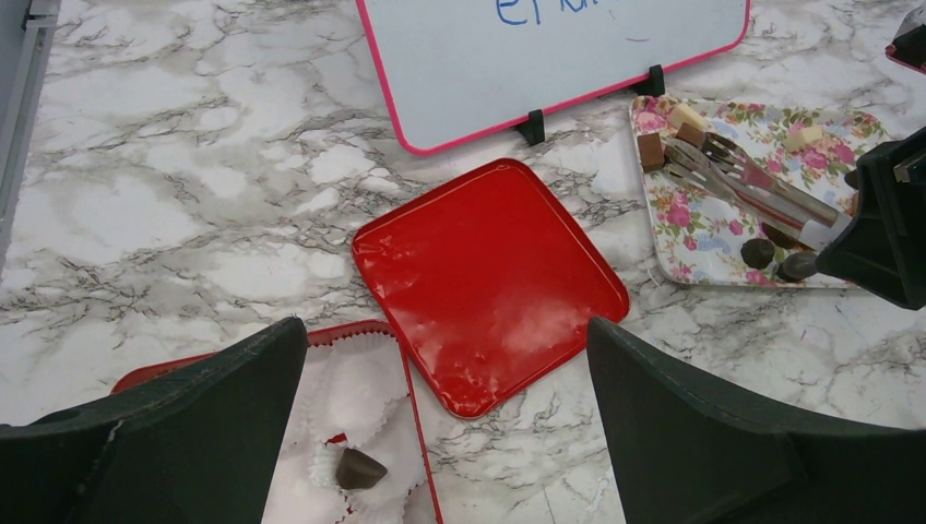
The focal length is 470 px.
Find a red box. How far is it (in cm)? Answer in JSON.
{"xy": [360, 393], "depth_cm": 34.0}
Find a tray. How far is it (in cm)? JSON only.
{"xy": [699, 235], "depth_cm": 44.7}
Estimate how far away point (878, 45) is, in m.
0.598
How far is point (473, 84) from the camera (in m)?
0.420
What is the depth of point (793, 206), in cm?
36.2
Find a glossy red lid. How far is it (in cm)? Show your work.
Pixel: (486, 284)
Endpoints: (422, 196), (542, 376)
Apparent size = √((542 − 422)² + (376 − 196)²) = 216 px
Real size ≈ 18.7 cm
Depth = focal length × real size ÷ apparent size = 470 × 18.7 ÷ 216 = 40.7 cm
